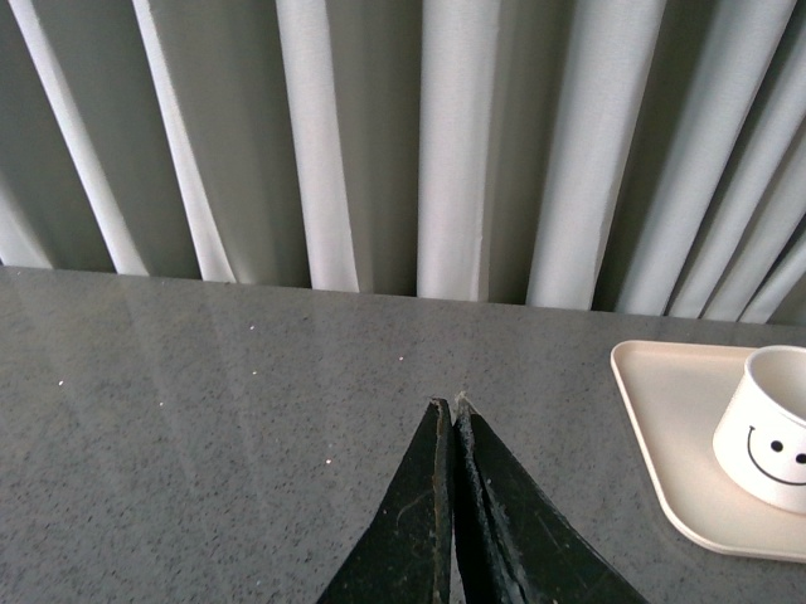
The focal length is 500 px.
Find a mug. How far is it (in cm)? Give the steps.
Position in the image: (760, 437)
Edge pixels: (759, 349), (759, 497)
Size in pixels = 497 - 349 = 148 px
Physical size ≈ 10.7 cm
Distance from the camera = focal length · physical size / size in pixels = 500 · 10.7 / 148 = 36.1 cm
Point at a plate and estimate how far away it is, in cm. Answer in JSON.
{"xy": [675, 386], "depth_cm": 47.1}
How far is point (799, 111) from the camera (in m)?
0.411
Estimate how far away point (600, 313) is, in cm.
57.5
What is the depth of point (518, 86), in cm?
46.4
